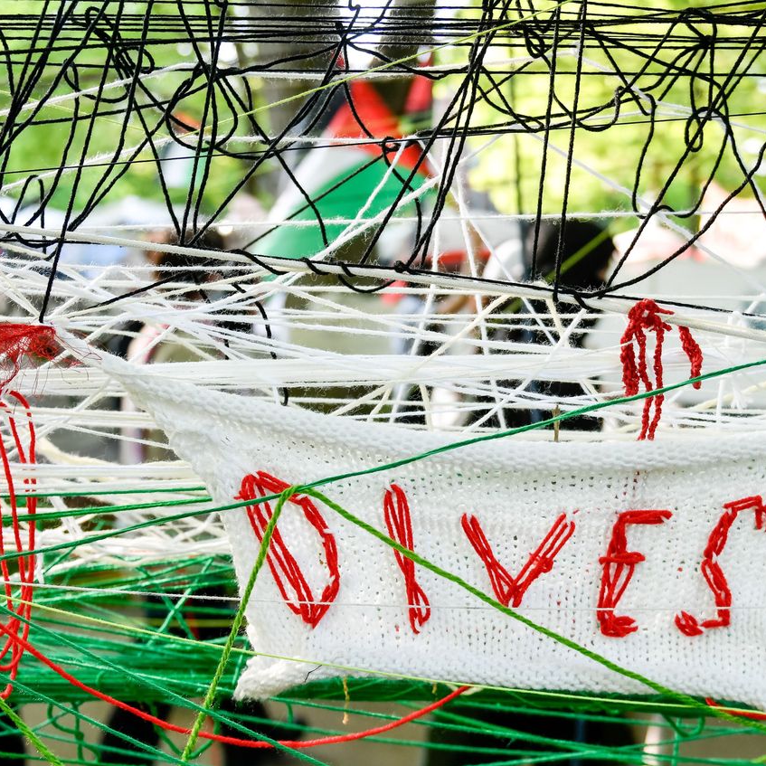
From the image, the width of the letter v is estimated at 4.9 cm.
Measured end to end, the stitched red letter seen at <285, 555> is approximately 8.0 cm.
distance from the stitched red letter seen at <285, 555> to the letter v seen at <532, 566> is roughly 12.3 cm
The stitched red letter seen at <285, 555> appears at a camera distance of 76.3 cm.
